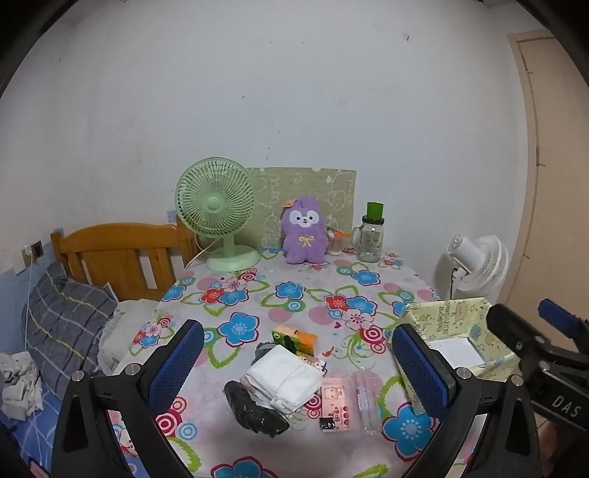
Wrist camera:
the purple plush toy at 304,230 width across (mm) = 140
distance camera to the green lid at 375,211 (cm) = 66.1
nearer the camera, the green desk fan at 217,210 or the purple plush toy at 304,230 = green desk fan
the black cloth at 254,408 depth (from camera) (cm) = 22.3
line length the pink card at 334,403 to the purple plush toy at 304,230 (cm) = 51.1
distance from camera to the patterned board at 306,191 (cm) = 76.0
